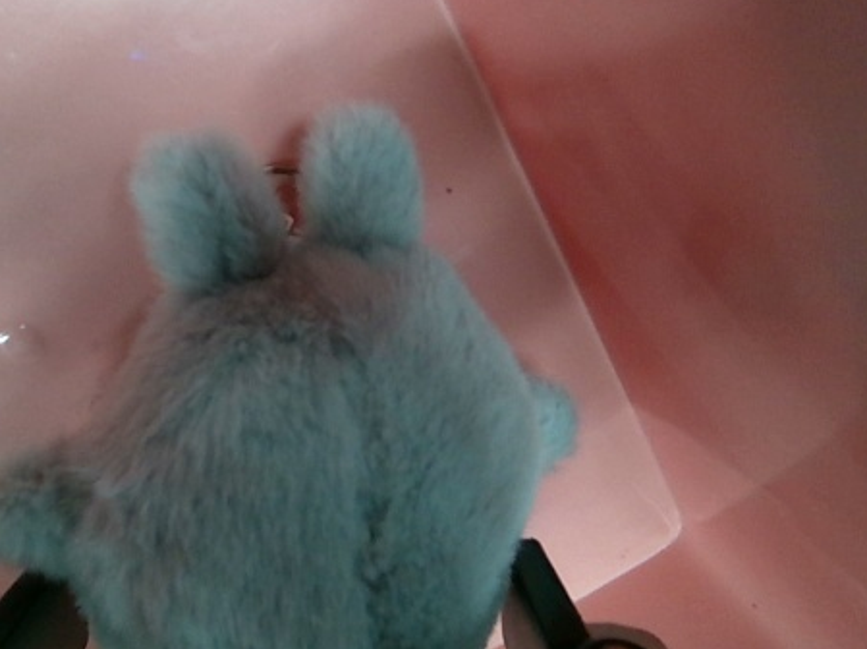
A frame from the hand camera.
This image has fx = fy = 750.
> how far to strafe and how far to raise or lower to aim at the bin @ x=727, y=53
A rough figure will do. Reply in plain English.
5 cm to the right and 9 cm up in the gripper frame.
> How far is the grey-blue plush animal @ x=300, y=474 from the fingertips, broken down into sideways, up-down and forward-back? A rough figure will do. Answer in a sentence.
That's 0 cm to the right, 4 cm up and 5 cm back.
